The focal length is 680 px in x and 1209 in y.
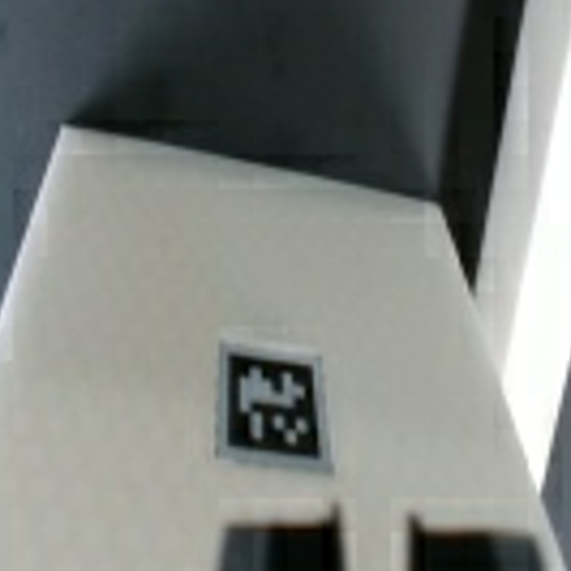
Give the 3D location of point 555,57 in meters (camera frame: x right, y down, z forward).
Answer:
(0.077, -0.036, 0.188)

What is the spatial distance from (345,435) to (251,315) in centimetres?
3.2

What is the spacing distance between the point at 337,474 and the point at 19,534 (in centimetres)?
5.6

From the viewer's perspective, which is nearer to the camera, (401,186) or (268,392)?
(268,392)

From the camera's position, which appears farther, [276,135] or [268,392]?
[276,135]

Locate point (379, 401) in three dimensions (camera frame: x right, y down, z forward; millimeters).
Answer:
(21, 14, 150)

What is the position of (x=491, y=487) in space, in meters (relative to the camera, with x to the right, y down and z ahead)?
(0.043, 0.023, 0.140)

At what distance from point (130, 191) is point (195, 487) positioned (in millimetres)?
76

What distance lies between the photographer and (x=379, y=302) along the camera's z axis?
17.6 centimetres

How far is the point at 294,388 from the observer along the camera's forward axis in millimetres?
147

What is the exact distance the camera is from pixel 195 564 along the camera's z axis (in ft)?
0.378

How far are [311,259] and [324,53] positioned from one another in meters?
0.043

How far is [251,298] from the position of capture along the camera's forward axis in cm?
16.7

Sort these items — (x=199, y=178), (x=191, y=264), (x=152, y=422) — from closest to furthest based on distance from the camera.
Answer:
(x=152, y=422) < (x=191, y=264) < (x=199, y=178)

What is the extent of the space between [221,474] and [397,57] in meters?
0.110

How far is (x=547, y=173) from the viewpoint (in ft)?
0.627

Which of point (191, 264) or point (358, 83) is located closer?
point (191, 264)

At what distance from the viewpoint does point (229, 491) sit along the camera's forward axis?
12.6cm

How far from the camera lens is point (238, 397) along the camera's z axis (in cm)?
14.2

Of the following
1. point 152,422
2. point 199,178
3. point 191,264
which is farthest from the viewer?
point 199,178

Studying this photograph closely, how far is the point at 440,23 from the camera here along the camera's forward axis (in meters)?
0.206

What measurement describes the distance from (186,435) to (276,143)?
0.092 m

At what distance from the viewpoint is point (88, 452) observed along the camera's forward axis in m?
0.126
